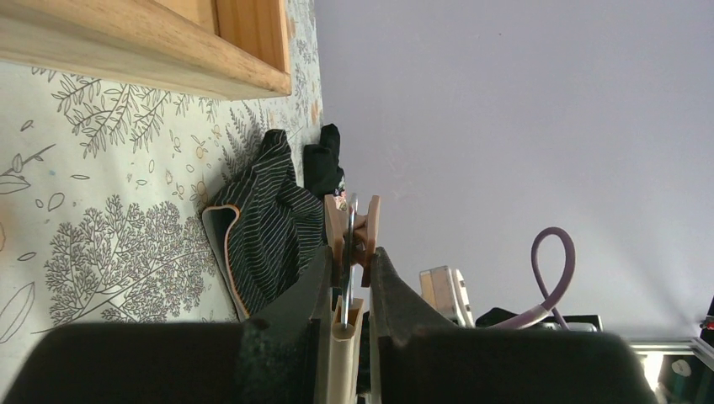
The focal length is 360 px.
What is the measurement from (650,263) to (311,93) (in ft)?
3.000

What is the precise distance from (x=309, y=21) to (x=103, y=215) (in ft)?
1.971

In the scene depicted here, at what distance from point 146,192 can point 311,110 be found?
0.484 meters

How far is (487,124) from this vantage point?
0.817 meters

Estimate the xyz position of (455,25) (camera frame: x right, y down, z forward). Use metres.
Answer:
(0.204, -0.380, 0.762)

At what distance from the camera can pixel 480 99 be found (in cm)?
80.3

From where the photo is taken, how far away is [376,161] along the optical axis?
84.5 cm

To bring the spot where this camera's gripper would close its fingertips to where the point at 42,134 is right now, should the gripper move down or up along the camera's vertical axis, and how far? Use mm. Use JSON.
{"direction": "up", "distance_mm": 46}

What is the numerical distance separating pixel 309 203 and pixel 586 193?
0.735 metres

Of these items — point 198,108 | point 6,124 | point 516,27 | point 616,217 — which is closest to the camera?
point 6,124

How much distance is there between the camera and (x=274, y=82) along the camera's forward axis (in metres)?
0.238

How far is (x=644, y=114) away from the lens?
79.4 cm

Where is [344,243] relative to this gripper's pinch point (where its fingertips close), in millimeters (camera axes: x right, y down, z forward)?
(-3, -5, -8)

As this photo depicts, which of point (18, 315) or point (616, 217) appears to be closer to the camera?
point (18, 315)

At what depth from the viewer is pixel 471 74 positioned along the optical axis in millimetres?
789

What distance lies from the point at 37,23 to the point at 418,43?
779 millimetres

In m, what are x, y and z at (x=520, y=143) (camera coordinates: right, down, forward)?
(0.371, -0.141, 0.826)

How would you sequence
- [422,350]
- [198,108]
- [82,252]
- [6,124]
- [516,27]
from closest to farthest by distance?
[422,350] → [6,124] → [82,252] → [198,108] → [516,27]

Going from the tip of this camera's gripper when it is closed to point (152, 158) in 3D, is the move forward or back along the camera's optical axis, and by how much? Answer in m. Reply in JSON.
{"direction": "forward", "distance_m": 0.045}

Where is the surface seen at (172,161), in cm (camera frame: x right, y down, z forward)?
(-11.0, -2.6, 21.2)

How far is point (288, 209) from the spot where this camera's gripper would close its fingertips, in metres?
0.244

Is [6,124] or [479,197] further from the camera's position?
[479,197]

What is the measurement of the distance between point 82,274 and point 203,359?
0.497 ft

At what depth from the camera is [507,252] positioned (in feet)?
2.957

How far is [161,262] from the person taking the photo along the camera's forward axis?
19.7cm

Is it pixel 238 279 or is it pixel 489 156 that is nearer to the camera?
pixel 238 279

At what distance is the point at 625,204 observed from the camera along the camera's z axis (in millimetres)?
853
